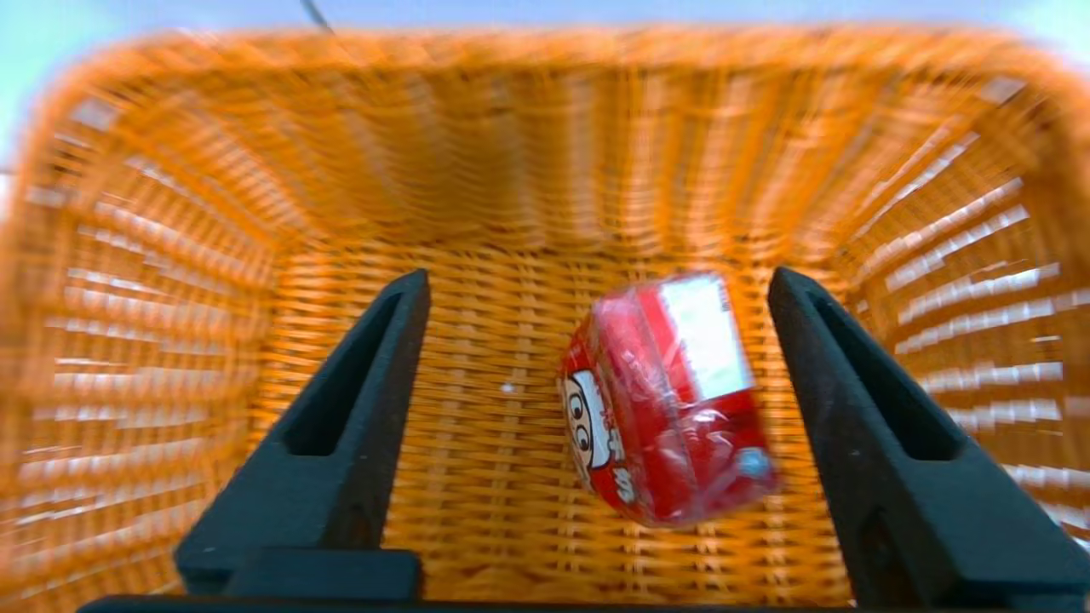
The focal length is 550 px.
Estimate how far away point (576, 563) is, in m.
0.196
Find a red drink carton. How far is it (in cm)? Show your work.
Pixel: (672, 399)
Edge pixels: (631, 285), (690, 525)
Span in pixels = sqrt((690 - 631)^2 + (525 - 285)^2) = 247 px
Real span: about 5.3 cm
Distance from the camera = focal length * real span / span in pixels = 550 * 5.3 / 247 = 11.8 cm
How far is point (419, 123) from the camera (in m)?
0.179
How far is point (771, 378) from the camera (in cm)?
20.7
